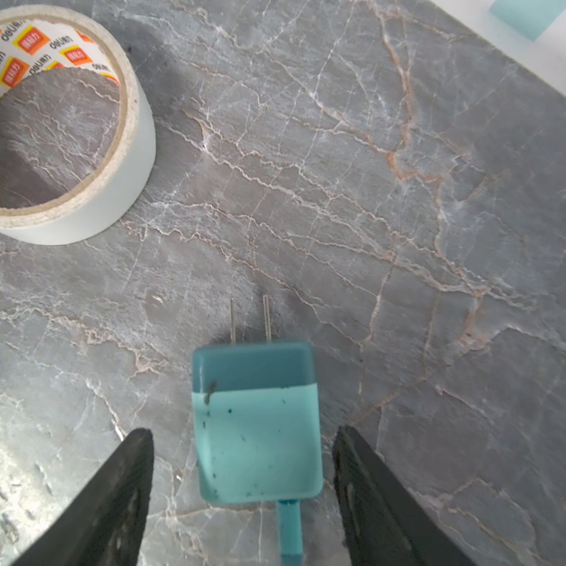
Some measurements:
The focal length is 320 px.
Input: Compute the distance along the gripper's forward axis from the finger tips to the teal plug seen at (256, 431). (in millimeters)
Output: 9 mm.
